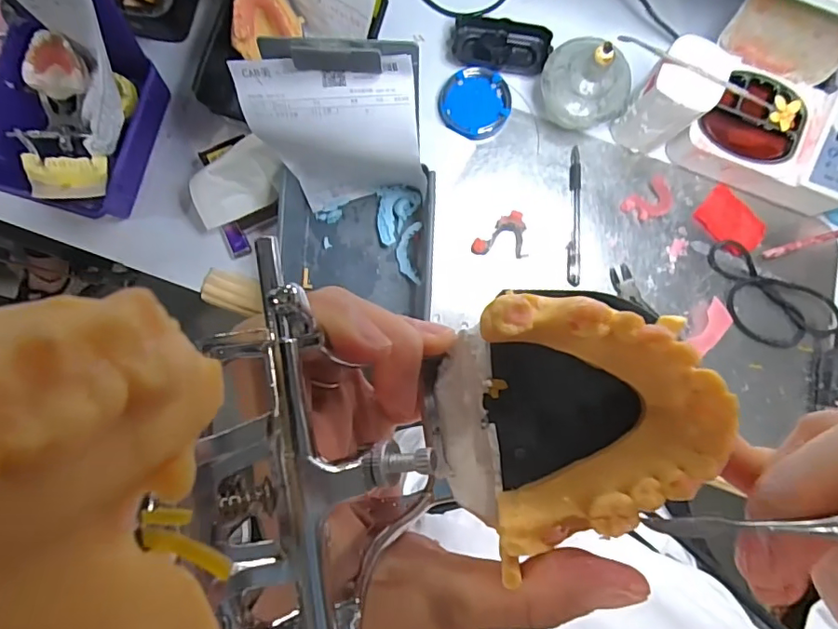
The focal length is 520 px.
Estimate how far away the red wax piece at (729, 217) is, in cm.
58.4
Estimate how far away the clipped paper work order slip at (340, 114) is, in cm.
48.9
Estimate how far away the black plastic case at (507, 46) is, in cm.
58.0
